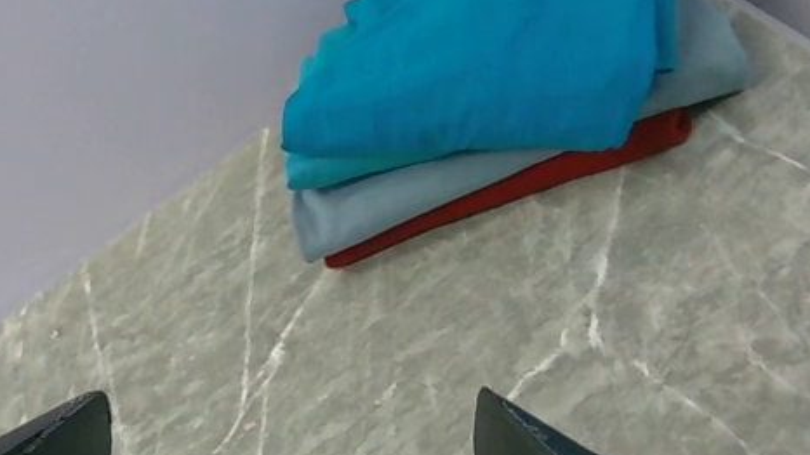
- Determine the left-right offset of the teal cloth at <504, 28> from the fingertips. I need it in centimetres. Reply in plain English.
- 11 cm to the right, approximately.
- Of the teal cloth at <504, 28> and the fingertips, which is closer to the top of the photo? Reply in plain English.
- The teal cloth at <504, 28> is closer to the top edge than the fingertips.
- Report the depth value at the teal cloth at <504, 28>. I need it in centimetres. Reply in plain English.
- About 37 cm.
